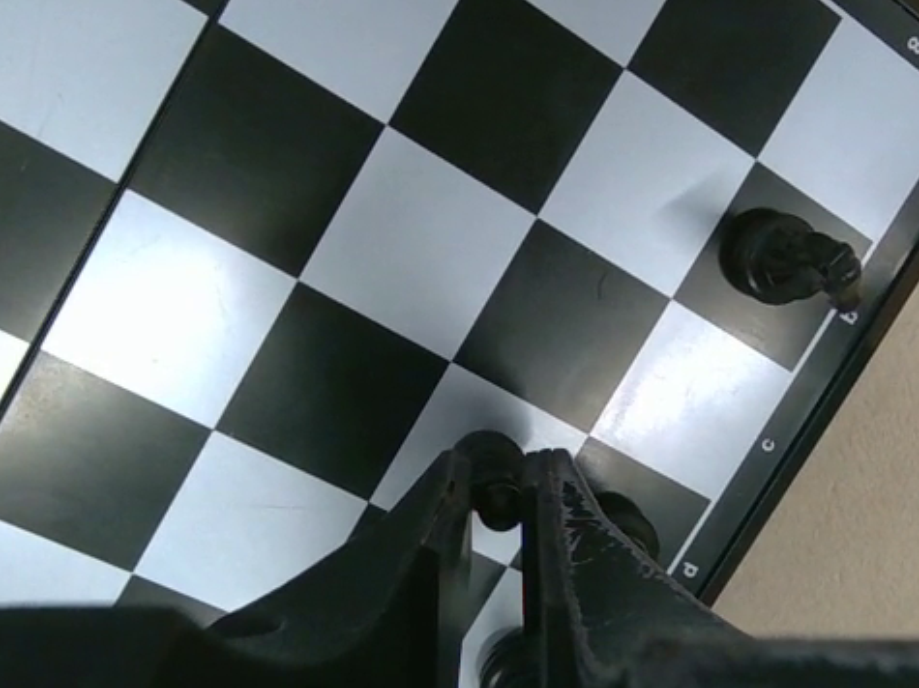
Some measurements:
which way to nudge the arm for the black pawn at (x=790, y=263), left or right Right, I think.
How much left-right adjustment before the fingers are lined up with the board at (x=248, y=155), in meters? 0.044 meters left to line up with the board at (x=248, y=155).
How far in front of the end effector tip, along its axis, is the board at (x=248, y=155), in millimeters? Approx. 36 millimeters.
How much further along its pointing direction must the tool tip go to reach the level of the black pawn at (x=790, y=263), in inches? Looks like 1.4 inches.
